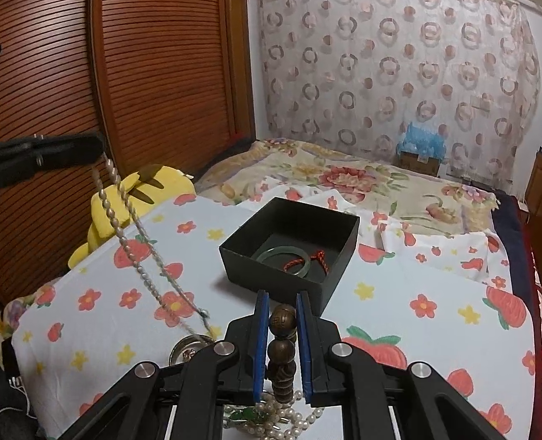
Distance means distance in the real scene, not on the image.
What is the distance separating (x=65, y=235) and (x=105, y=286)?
2.157 feet

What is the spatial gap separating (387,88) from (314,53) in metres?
0.645

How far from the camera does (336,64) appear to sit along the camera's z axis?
1.736m

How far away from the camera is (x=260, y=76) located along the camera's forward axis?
2116mm

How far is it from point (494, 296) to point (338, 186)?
91.7 cm

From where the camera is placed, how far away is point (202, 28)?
3.163ft

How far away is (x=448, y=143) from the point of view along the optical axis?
1.568 metres

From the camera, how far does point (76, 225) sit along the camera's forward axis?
773 mm

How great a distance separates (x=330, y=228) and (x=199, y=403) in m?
0.308

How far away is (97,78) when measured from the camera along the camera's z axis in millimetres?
655

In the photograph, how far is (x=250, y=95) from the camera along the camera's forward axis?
7.200 ft

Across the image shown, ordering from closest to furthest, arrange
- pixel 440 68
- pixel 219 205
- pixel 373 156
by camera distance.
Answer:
pixel 219 205 < pixel 440 68 < pixel 373 156

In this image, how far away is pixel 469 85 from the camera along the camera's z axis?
1249 mm

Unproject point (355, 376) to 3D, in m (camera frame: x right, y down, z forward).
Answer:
(0.024, 0.044, 0.061)

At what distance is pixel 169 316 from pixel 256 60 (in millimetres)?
2356

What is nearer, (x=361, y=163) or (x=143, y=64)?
(x=143, y=64)

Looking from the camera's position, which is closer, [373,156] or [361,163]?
[361,163]

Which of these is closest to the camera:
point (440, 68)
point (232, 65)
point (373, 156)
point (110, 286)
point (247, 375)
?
point (247, 375)

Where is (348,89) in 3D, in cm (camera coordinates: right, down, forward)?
(60.2, -104.9, 179.5)

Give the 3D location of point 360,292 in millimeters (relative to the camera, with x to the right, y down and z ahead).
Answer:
(106, 86, 286)

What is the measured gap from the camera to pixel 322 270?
322 mm

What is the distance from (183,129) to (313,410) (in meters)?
1.175

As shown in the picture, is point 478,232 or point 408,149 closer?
point 478,232
